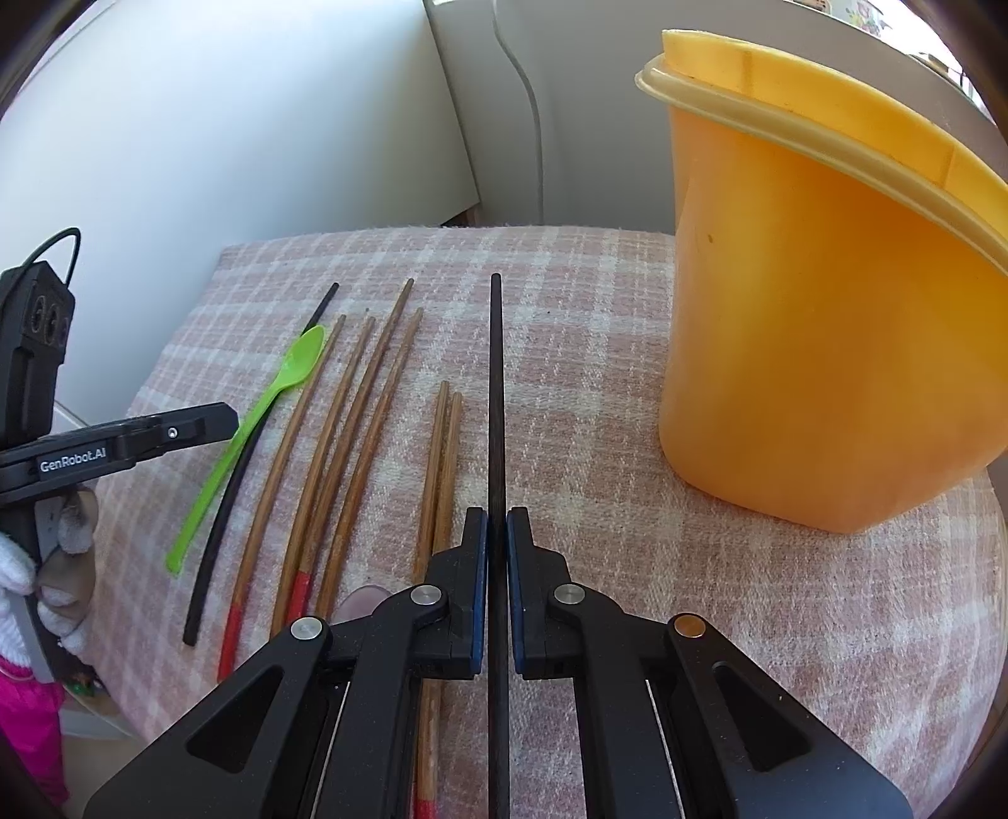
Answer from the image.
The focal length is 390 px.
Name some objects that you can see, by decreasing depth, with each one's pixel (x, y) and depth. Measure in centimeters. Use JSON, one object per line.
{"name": "green plastic spoon", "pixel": [300, 359], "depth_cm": 20.8}
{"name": "brown wooden chopstick", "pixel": [309, 493], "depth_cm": 16.2}
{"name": "brown wooden chopstick", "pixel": [429, 498], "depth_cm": 15.1}
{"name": "brown wooden chopstick", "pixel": [329, 584], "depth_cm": 13.9}

